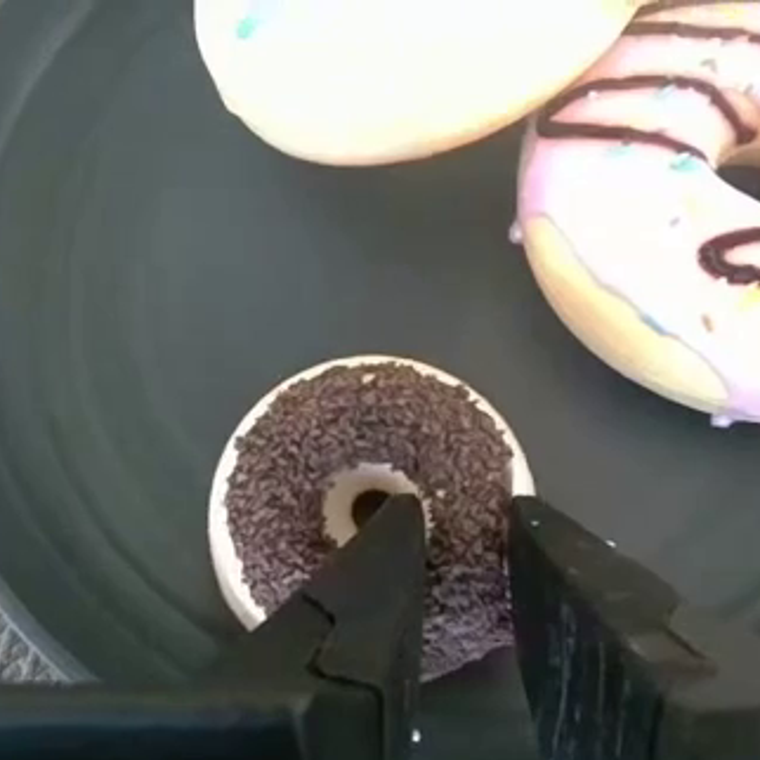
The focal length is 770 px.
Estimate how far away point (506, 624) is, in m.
0.105
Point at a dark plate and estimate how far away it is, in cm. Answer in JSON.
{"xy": [64, 355], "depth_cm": 13.9}
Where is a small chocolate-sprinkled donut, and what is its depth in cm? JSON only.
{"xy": [350, 461], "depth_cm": 11.0}
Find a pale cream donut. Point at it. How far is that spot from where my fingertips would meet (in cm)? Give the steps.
Where the fingertips would meet: pixel (468, 557), depth ≈ 10.9 cm
Pale cream donut: pixel (395, 57), depth ≈ 11.3 cm
Ahead = object depth - fingertip depth = 11.3 - 10.9 = 0.4 cm
Right of the fingertips ≈ -1.0 cm
Down from the fingertips ≈ -7.3 cm
Distance = √(ahead² + right² + down²) = √(0.4² + (-1.0)² + (-7.3)²) = 7.4 cm
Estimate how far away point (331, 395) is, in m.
0.112
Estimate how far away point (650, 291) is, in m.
0.113
